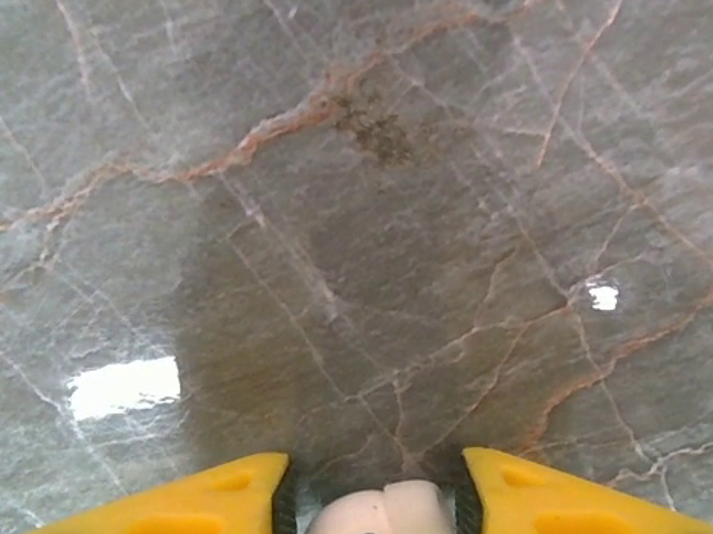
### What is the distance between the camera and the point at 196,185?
approx. 76 millimeters

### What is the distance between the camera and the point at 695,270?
approx. 78 millimeters

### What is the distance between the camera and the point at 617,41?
approx. 67 millimeters

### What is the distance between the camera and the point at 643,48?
approx. 67 millimeters

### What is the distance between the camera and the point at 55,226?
approx. 79 millimeters

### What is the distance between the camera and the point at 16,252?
approx. 81 millimeters

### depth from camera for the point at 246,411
approx. 89 millimeters

